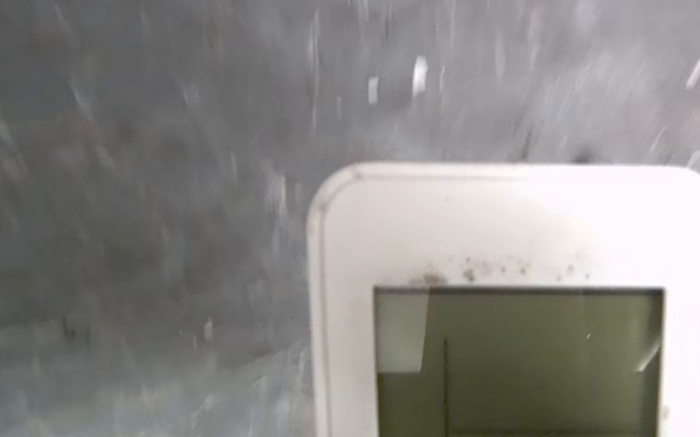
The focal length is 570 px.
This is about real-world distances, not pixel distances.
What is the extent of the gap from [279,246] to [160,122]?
4.0 centimetres

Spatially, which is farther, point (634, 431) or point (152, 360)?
point (152, 360)

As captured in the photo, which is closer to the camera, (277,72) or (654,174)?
(654,174)

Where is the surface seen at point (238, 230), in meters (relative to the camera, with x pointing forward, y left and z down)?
(0.168, 0.027, 0.004)

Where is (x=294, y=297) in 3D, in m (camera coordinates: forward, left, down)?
(0.171, 0.013, 0.021)

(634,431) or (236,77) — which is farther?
(236,77)

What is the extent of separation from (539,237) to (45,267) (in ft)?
0.40

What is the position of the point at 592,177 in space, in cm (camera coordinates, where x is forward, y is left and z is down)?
(6.7, -3.0, -0.5)

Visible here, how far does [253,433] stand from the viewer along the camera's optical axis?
16.5cm

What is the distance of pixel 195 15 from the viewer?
0.17m

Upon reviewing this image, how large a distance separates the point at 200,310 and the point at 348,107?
6.6 centimetres

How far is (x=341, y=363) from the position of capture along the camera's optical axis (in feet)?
0.25

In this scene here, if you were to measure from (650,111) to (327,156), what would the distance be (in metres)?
0.14

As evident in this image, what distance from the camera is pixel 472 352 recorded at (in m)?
0.07

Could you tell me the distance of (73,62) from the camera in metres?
0.16

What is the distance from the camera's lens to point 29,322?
0.502ft

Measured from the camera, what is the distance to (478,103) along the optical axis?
0.19m

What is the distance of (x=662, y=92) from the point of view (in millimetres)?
224

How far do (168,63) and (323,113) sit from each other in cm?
3.9

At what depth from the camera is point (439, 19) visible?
0.19 meters

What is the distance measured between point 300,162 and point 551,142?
3.60 inches
